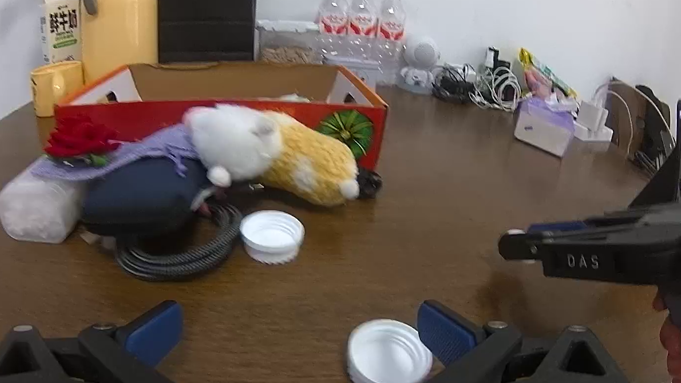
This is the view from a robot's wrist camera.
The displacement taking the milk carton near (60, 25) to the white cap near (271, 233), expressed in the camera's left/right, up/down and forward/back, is 44 centimeters to the right, 37 centimeters down and 28 centimeters back.
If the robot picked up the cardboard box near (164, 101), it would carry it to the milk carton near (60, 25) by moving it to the left in the frame.
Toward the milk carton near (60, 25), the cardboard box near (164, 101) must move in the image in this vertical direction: up.
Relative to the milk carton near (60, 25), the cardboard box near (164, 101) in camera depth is closer.
